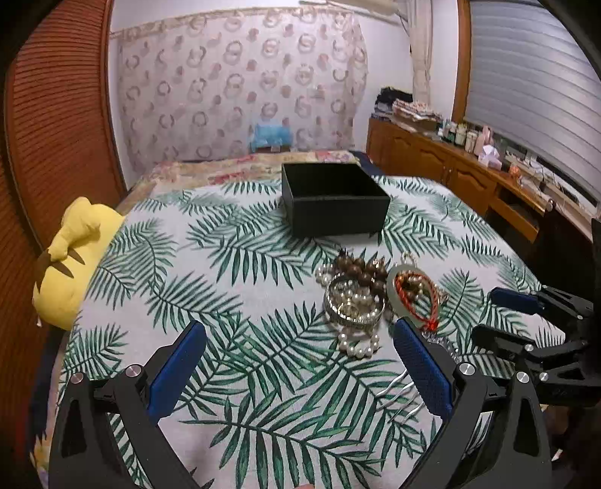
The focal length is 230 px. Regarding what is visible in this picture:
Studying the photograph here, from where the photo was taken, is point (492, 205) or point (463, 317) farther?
point (492, 205)

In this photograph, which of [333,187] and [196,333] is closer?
[196,333]

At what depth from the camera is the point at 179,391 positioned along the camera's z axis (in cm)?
7.2

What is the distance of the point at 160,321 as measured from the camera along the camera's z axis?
19.0 centimetres

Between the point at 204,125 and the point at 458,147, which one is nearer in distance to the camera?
the point at 458,147

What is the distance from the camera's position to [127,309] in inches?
7.69

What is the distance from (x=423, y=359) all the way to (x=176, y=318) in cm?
21.1

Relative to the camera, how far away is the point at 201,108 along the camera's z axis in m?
1.67

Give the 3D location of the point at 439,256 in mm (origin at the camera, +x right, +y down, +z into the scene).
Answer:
(194, 14, 283)

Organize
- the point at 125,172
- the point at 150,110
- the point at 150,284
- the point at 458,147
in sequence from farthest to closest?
the point at 125,172 > the point at 150,110 > the point at 458,147 > the point at 150,284

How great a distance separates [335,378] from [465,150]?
72.70 inches

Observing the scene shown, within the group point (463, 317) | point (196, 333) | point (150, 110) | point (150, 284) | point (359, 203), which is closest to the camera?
point (196, 333)

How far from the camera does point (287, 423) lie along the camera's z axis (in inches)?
5.19

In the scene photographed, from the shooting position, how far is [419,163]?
4.996 feet

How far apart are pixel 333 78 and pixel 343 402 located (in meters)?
2.31

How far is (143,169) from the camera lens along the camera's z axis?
5.974 ft

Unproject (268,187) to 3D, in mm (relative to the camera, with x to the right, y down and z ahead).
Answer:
(-59, -104, 412)

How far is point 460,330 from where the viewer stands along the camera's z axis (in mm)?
191

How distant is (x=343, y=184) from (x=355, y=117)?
2.08 metres

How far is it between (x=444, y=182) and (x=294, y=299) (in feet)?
5.05

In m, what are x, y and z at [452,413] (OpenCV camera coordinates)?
(0.044, 0.048, 0.043)

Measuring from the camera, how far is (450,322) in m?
0.20

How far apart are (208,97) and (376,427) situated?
7.346 feet
